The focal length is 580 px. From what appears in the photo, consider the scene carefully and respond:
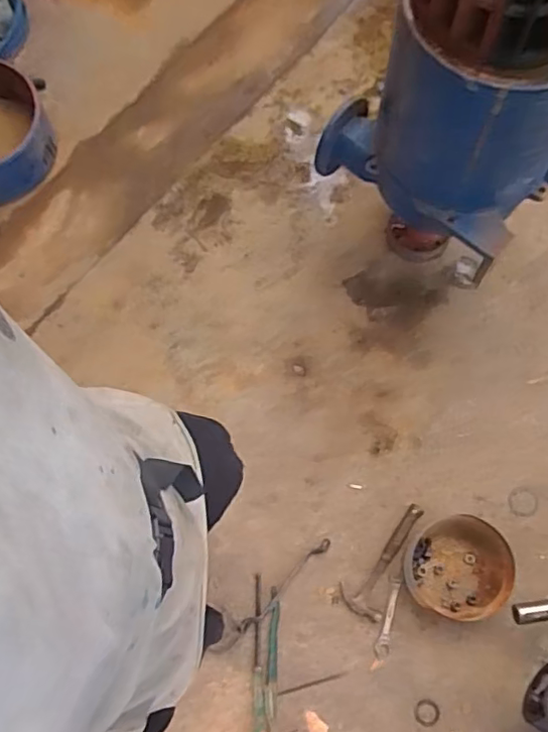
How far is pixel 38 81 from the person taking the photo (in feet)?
6.473

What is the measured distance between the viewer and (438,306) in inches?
66.94

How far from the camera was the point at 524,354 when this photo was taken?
5.405 feet

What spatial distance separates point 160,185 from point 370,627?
1.418m

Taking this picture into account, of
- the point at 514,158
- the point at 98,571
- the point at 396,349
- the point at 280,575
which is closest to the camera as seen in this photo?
the point at 98,571

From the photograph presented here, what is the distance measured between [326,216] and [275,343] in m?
0.417

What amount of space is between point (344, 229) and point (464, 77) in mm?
690

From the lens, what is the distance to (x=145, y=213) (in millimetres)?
1809

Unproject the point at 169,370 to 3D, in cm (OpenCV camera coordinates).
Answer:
(-29.0, 2.4, 165.6)

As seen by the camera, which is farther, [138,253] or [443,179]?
[138,253]

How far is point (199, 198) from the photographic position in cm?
182.0

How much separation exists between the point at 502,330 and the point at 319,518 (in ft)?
2.440

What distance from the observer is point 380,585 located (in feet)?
4.637

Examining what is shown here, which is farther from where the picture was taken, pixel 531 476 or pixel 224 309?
pixel 224 309

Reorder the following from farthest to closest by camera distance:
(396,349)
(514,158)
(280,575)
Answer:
1. (396,349)
2. (280,575)
3. (514,158)

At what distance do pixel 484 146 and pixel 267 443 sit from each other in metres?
0.832

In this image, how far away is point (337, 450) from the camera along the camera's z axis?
5.084 feet

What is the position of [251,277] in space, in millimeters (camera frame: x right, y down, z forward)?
(-64, -239, 1758)

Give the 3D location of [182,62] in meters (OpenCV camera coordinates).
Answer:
(-0.285, -0.927, 2.024)

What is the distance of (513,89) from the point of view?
3.573 ft

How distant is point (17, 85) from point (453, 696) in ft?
6.860

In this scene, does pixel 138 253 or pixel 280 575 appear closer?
pixel 280 575

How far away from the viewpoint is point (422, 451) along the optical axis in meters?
1.539
